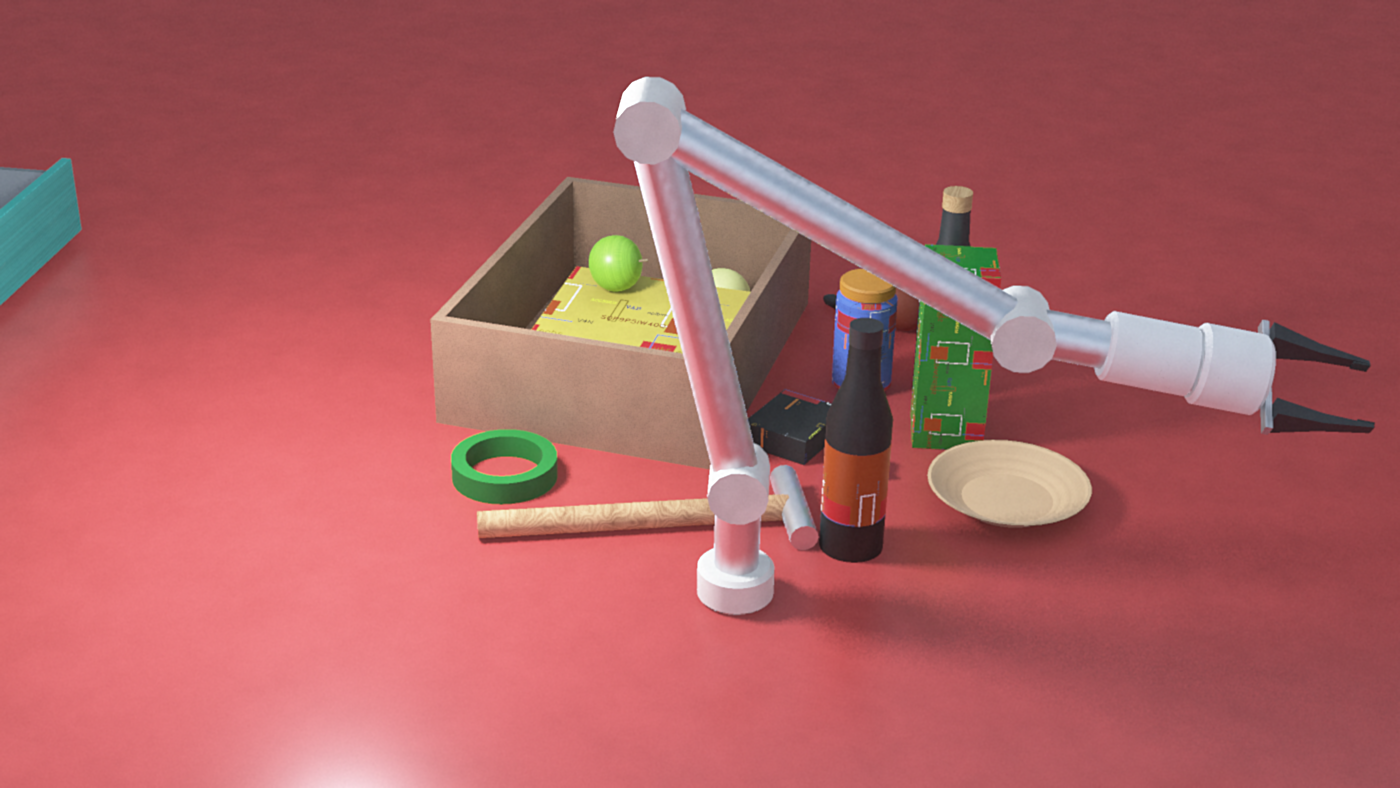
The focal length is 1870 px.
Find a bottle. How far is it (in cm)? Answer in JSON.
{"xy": [857, 453], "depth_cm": 166.8}
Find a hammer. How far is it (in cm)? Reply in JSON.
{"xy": [653, 515], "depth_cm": 175.3}
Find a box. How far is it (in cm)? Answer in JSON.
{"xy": [791, 426], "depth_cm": 188.8}
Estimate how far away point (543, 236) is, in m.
2.134
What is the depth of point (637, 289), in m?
2.064
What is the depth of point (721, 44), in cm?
303.7
